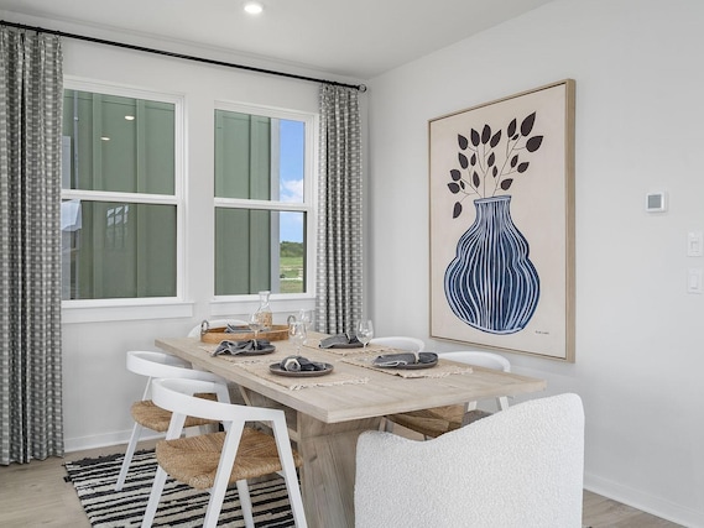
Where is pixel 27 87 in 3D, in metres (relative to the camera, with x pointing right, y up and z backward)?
(-1.83, 1.00, -3.59)

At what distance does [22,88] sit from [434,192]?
2.56 m

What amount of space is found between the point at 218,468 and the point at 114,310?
2.16m

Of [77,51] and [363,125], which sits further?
[363,125]

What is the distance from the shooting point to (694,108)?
9.31 ft

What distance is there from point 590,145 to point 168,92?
262cm

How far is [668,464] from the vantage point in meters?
2.95

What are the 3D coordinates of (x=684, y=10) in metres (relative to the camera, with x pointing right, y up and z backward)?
(1.49, 1.13, -2.88)

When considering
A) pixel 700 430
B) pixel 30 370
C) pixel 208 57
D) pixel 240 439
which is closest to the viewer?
pixel 240 439

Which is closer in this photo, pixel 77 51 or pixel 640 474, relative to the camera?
pixel 640 474

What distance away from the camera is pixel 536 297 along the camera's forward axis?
355 centimetres

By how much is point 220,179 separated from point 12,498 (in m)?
2.35

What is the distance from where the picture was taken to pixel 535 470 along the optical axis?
183cm

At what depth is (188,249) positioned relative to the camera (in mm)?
4246

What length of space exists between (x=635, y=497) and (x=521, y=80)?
228 centimetres

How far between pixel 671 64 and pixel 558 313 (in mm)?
1315

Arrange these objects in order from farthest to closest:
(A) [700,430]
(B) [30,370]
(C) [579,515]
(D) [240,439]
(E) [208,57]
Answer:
1. (E) [208,57]
2. (B) [30,370]
3. (A) [700,430]
4. (D) [240,439]
5. (C) [579,515]

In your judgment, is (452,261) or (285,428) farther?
(452,261)

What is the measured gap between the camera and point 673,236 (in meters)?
2.93

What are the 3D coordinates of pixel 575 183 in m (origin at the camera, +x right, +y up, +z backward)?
(1.17, 0.42, -3.37)

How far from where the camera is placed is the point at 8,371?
353cm

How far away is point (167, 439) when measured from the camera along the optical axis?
2.52 meters

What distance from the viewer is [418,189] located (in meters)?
4.49
